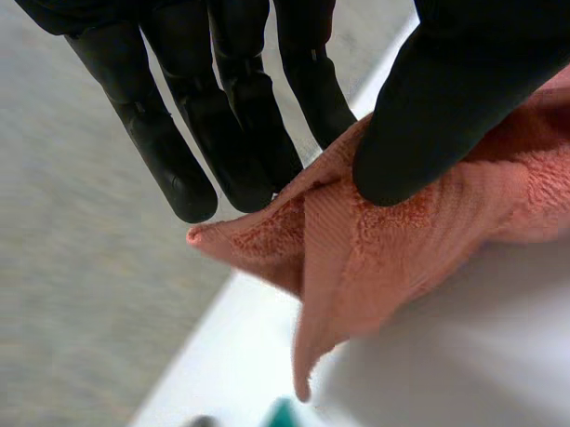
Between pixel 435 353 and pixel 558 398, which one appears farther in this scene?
pixel 435 353

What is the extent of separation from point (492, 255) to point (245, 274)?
0.365 m

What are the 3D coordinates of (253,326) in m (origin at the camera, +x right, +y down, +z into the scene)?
(-0.037, 0.131, 0.423)

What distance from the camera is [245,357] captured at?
15.40 inches

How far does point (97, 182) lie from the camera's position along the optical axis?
0.491 m

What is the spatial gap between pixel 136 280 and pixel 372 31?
1.904 feet

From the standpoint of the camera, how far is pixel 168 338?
0.542 m

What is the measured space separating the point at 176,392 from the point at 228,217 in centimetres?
25.2

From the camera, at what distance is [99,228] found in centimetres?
49.5

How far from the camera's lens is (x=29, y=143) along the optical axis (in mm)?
457

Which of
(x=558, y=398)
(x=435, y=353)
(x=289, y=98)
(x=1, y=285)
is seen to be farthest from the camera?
(x=289, y=98)

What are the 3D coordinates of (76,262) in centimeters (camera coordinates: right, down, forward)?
(-27.7, 6.6, 48.6)

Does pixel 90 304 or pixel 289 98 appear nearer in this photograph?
pixel 90 304

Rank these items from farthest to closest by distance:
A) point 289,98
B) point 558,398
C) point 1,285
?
point 289,98 > point 1,285 > point 558,398

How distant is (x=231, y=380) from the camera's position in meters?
0.386

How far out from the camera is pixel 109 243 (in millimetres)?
501

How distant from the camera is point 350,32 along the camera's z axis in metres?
0.638

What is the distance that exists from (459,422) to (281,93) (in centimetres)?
51.5

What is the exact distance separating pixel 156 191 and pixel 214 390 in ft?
0.913

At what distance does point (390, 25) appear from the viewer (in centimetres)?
67.2

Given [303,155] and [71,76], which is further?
[303,155]

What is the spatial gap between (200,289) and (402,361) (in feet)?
1.248

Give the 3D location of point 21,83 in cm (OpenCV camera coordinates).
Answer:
(-32.3, -16.0, 45.1)
